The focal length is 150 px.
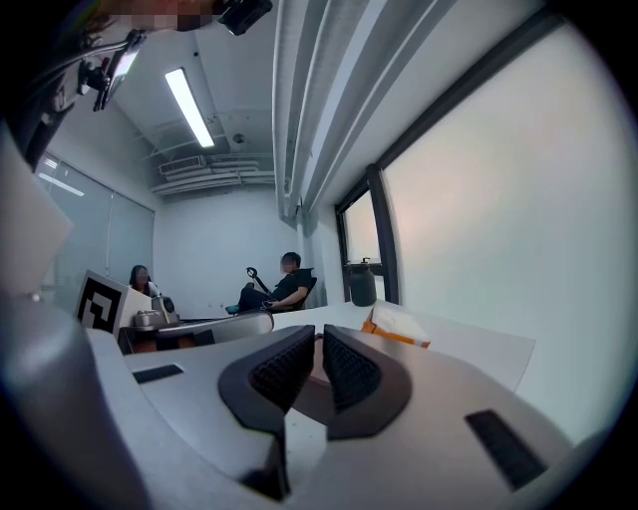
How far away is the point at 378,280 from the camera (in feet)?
4.560

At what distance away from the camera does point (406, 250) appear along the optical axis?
3.403ft

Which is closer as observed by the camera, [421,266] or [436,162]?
[436,162]

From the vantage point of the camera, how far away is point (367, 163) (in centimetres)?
114.0

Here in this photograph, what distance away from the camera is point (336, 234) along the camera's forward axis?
80.58 inches

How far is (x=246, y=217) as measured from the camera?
2.833 m

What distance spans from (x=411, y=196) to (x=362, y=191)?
0.550m

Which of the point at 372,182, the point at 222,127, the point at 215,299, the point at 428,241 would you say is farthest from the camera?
the point at 215,299

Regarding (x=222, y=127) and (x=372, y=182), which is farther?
(x=222, y=127)

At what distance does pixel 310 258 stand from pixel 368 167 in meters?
1.825

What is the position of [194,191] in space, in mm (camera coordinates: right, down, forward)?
(-2724, -1339, 2628)

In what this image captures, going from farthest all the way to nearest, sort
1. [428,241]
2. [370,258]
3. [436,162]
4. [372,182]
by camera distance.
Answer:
[370,258]
[372,182]
[428,241]
[436,162]

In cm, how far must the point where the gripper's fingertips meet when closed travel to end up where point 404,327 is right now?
12.3

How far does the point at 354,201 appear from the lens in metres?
1.585

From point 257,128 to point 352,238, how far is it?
238.5cm

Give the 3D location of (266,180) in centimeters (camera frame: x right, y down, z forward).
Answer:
(-101.4, -139.9, 268.5)

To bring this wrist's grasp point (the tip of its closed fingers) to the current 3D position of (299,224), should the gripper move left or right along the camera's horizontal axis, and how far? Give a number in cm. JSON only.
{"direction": "left", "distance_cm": 33.1}

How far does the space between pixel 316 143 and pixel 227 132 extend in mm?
1912

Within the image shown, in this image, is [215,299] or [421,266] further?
[215,299]

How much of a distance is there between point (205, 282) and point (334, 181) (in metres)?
2.951

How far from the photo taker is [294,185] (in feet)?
5.822

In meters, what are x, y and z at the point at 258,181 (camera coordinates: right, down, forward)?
(-1.181, -1.393, 2.688)

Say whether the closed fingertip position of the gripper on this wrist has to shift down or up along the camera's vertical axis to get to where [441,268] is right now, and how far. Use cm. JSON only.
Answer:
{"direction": "down", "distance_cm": 4.2}

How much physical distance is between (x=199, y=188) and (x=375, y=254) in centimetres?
339.3

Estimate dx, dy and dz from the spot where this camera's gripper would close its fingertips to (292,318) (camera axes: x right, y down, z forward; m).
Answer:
(-0.121, 0.269, 0.589)

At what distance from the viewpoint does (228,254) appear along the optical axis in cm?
270.1

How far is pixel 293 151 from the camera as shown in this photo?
2490 mm
